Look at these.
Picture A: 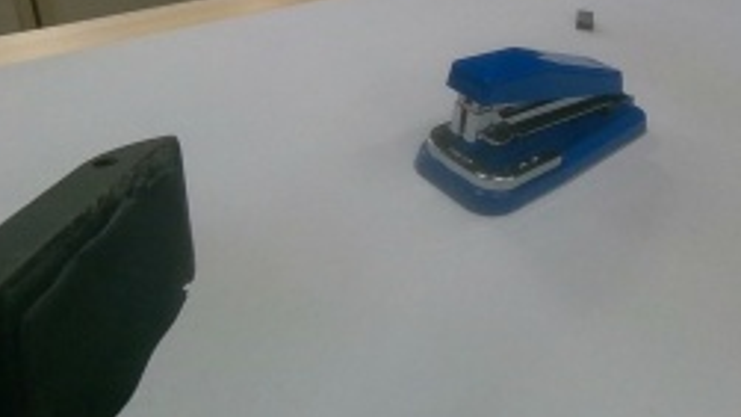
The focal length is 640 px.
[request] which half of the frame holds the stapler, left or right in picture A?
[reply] right
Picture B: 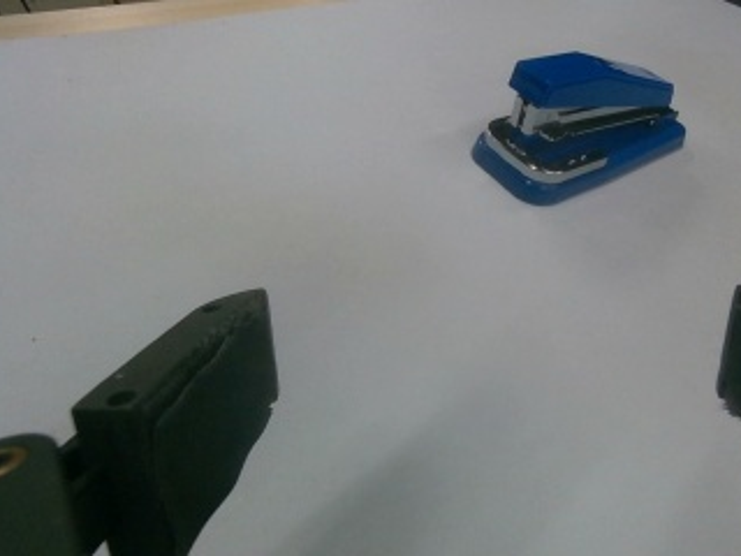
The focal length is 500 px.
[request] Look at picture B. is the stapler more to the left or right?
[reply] right
